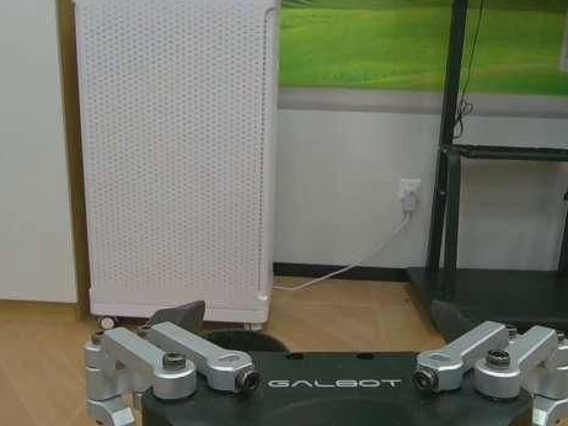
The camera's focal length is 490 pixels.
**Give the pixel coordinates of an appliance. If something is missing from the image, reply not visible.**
176,143

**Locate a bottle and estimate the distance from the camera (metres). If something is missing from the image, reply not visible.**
not visible

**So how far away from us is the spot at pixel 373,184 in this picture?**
1.92 m

